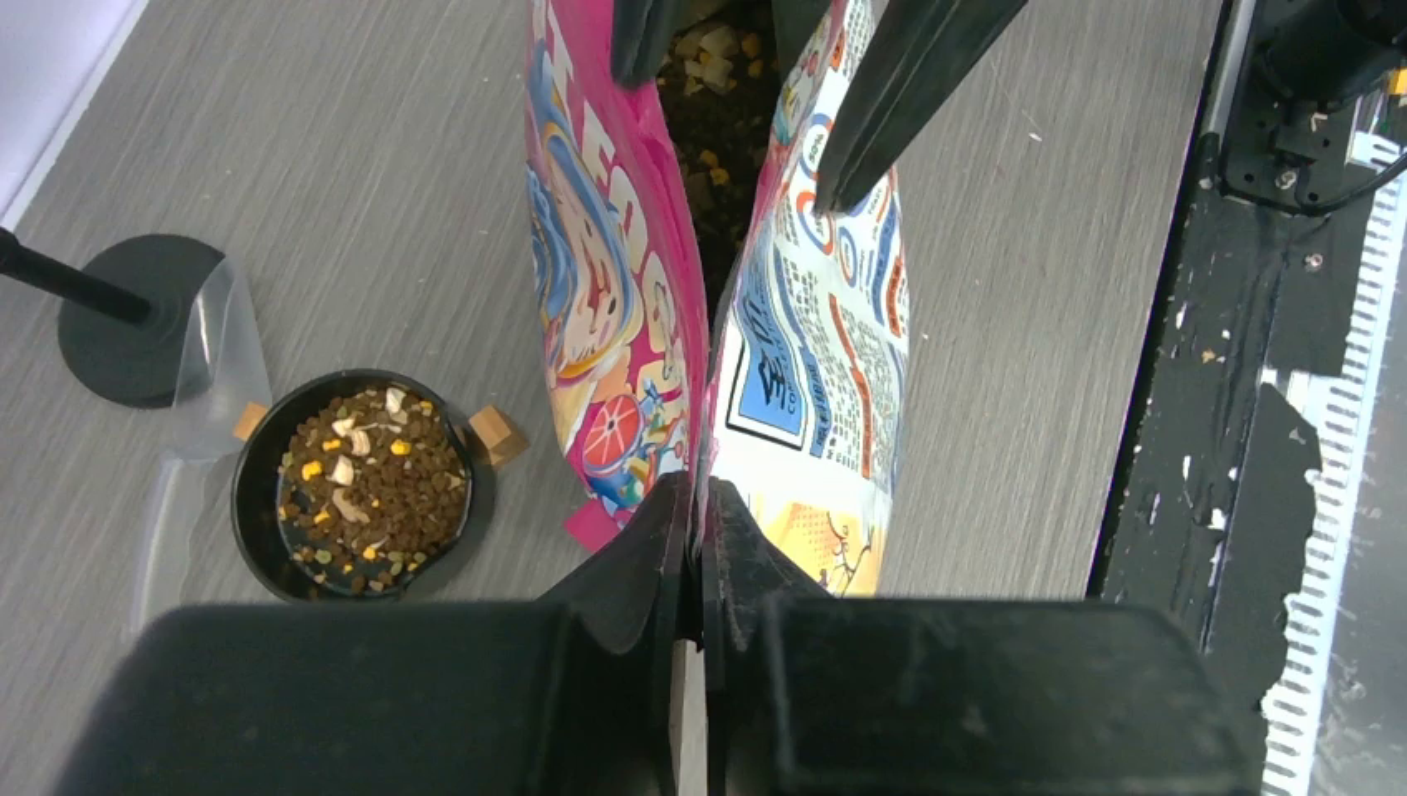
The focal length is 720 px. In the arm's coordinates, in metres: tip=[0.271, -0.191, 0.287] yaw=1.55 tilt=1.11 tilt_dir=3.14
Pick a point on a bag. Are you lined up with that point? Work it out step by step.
Bag: pixel (788, 427)
Going straight down, the gripper lands at: (716, 543)
Offset right in the picture ~ 0.025 m
Offset up in the picture ~ 0.020 m
Picture right, in the arm's axes = (cos(yaw), sin(yaw)) = (cos(1.55), sin(1.55)) = (0.021, 1.000)
Picture up, in the arm's axes = (-sin(yaw), cos(yaw)) = (-1.000, 0.021)
Move = offset right * picture right + offset up * picture up = 0.025 * (0.021, 1.000) + 0.020 * (-1.000, 0.021) = (-0.019, 0.025) m
Goal = tip + move = (0.271, -0.191) + (-0.019, 0.025) = (0.252, -0.166) m
Length of the move = sqrt((-0.019)**2 + 0.025**2) = 0.031 m
Lined up (within 0.02 m)? 0.031 >= 0.02, so no
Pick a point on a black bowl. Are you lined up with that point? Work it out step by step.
Black bowl: pixel (261, 534)
Going straight down, the gripper lands at: (716, 543)
Offset right in the picture ~ -0.243 m
Offset up in the picture ~ 0.004 m
Picture right, in the arm's axes = (cos(yaw), sin(yaw)) = (cos(1.55), sin(1.55)) = (0.021, 1.000)
Picture up, in the arm's axes = (-sin(yaw), cos(yaw)) = (-1.000, 0.021)
Move = offset right * picture right + offset up * picture up = -0.243 * (0.021, 1.000) + 0.004 * (-1.000, 0.021) = (-0.009, -0.243) m
Goal = tip + move = (0.271, -0.191) + (-0.009, -0.243) = (0.262, -0.434) m
Length of the move = sqrt((-0.009)**2 + (-0.243)**2) = 0.243 m
Lined up (within 0.02 m)? 0.243 >= 0.02, so no
